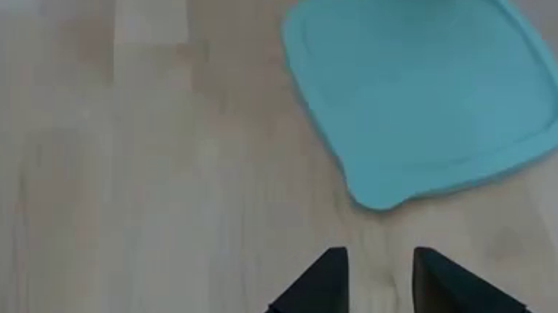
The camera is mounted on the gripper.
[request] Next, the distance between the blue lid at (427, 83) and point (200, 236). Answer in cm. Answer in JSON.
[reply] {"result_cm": 15.2}
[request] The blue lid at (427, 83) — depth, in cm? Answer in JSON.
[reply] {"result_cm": 26.8}
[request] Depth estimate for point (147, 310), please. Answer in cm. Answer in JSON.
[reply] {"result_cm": 21.4}
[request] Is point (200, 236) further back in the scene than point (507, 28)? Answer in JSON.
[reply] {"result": false}
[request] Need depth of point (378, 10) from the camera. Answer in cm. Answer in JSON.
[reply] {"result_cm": 29.9}
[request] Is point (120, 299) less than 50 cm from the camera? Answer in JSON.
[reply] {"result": true}
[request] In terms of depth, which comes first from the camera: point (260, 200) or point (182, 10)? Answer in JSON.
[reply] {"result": "point (260, 200)"}
